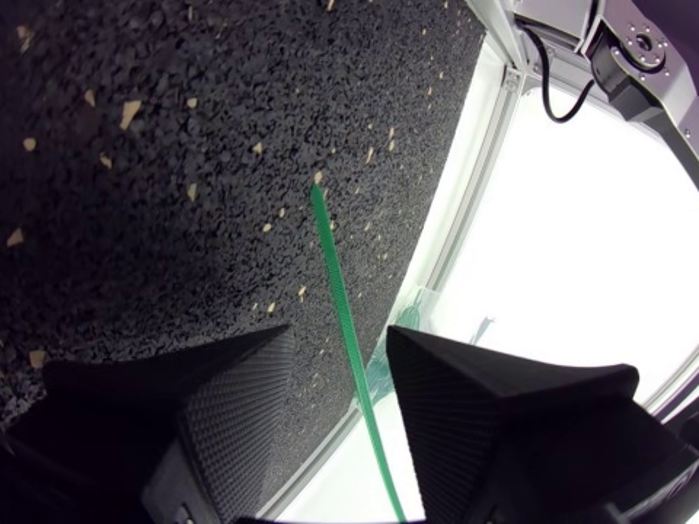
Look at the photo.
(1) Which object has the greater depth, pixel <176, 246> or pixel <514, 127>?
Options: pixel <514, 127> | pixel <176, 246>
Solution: pixel <514, 127>
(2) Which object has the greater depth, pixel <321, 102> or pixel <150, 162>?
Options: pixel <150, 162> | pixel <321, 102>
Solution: pixel <321, 102>
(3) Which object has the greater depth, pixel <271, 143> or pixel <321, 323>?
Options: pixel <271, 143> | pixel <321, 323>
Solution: pixel <321, 323>
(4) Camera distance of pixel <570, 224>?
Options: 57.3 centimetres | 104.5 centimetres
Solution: 57.3 centimetres
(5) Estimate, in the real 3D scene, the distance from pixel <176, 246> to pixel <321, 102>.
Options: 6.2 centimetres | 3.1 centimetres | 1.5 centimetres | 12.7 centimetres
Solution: 6.2 centimetres
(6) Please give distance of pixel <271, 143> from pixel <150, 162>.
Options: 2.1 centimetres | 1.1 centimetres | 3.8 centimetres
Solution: 3.8 centimetres
